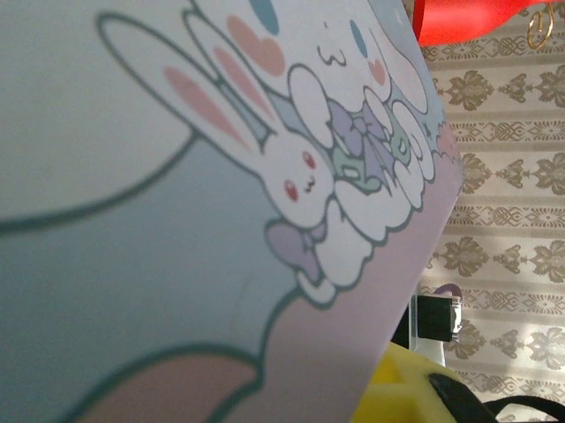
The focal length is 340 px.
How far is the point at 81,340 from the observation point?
30mm

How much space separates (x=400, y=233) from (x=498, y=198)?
0.599 meters

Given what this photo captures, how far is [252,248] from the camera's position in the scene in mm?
44

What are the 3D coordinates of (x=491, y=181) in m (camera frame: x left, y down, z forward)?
(-0.343, -0.050, 0.569)

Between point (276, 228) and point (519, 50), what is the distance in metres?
0.696

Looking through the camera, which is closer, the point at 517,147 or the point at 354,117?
the point at 354,117

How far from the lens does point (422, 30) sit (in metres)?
0.375

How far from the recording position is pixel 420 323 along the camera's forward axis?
18.3 centimetres

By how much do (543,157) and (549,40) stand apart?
18.8cm

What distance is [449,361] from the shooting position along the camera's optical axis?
22.93 inches

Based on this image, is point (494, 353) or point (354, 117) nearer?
point (354, 117)

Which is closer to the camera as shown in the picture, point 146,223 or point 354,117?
point 146,223

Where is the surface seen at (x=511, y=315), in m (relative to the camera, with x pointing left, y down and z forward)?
(-0.373, 0.172, 0.562)

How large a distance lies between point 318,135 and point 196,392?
0.136 ft

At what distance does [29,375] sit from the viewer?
1.09 inches

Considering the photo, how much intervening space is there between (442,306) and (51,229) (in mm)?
193

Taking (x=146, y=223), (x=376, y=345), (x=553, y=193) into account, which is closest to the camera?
(x=146, y=223)

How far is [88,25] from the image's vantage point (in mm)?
37

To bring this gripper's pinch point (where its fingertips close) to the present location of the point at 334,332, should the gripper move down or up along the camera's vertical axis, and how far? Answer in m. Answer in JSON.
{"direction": "up", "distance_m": 0.017}

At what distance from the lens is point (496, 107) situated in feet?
1.863

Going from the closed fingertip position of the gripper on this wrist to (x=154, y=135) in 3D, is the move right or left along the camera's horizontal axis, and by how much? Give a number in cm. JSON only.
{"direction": "left", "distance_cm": 1.7}

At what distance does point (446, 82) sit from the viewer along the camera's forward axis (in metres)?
0.585

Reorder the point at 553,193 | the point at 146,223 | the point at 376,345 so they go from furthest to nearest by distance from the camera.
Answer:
1. the point at 553,193
2. the point at 376,345
3. the point at 146,223

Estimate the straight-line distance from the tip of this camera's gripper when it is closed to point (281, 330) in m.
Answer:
0.053

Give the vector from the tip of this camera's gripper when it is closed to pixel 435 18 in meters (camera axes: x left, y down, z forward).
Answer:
(-0.158, -0.241, 0.268)

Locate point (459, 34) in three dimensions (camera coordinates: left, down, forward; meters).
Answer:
(-0.193, -0.197, 0.377)

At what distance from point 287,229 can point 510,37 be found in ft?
2.291
